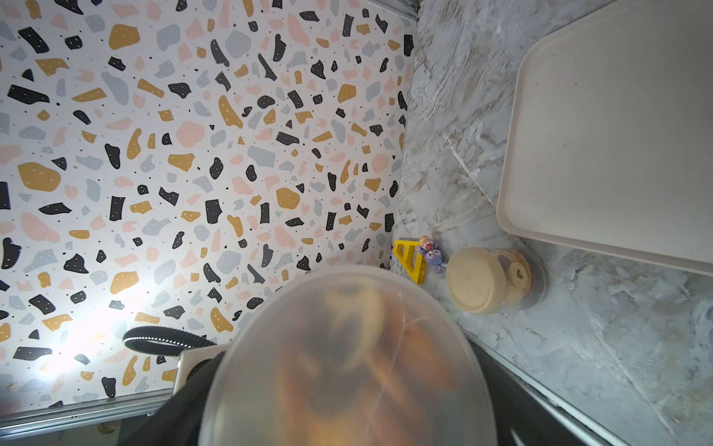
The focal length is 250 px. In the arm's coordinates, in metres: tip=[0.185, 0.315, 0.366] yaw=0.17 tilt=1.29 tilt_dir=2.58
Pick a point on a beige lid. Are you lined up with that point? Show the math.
Beige lid: at (477, 280)
Spot straight below the gripper: right of the image
Gap right in the image ~ -0.152 m
Gap up in the image ~ 0.034 m
Image right, in the arm's axes = (cos(yaw), sin(yaw)) = (cos(0.17), sin(0.17)) = (0.986, 0.169)
Image up, in the arm's axes = (-sin(yaw), cos(yaw)) = (-0.169, 0.986)
Move = gap right * image right + gap up * image up = -0.152 * (0.986, 0.169) + 0.034 * (-0.169, 0.986) = (-0.156, 0.008) m
Target = tip + move = (0.185, 0.315) + (-0.156, 0.008) = (0.029, 0.323) m
Length of the move = sqrt((-0.156)**2 + 0.008**2) = 0.156 m
Lined up (within 0.02 m)? 0.156 >= 0.02, so no
